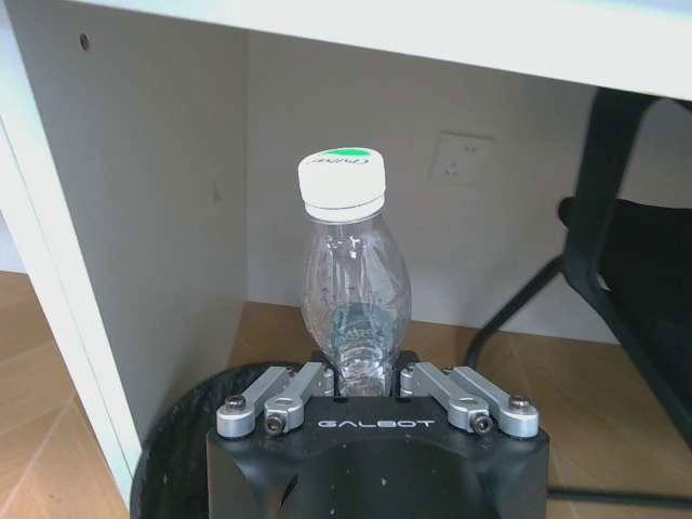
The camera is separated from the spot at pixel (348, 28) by 14.7 cm.
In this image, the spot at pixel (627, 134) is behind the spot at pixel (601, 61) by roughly 22.1 cm.
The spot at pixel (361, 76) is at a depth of 65.1 cm.
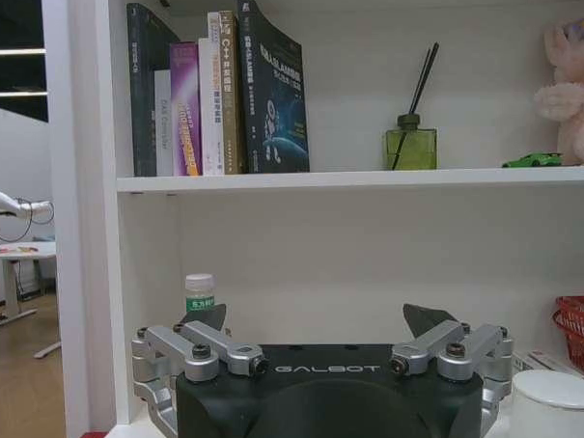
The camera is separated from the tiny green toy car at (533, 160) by 50.4 cm.
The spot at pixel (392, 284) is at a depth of 73.0 cm.
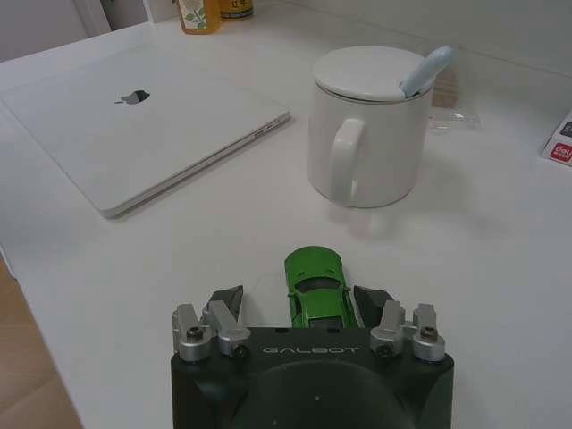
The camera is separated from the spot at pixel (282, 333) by 13.8 cm.
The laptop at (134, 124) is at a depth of 36.2 cm.
